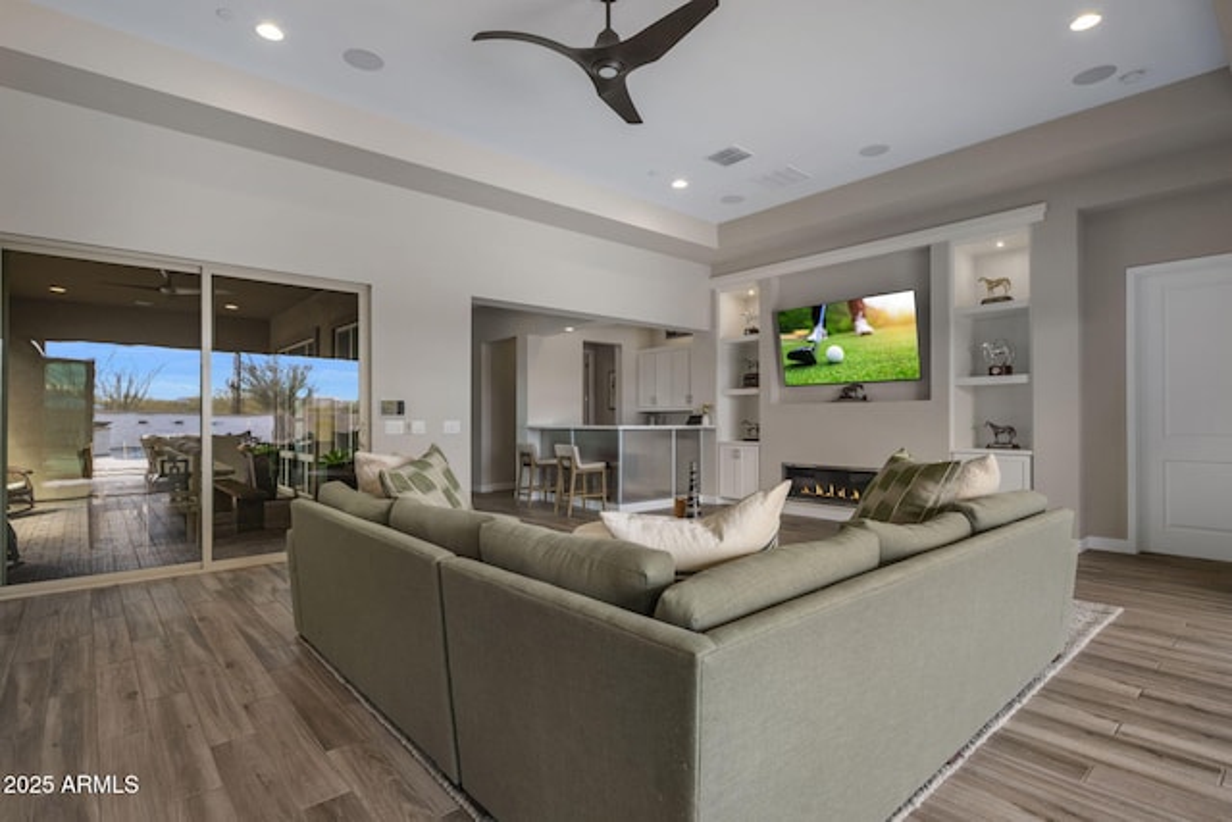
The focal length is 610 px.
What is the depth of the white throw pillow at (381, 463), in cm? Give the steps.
Endpoints: (354, 460), (407, 460)
Physical span ≈ 27.2 cm
Apparent span = 407 - 354 = 53 px
Distance from the camera = focal length * physical span / apparent span = 610 * 27.2 / 53 = 313.1 cm
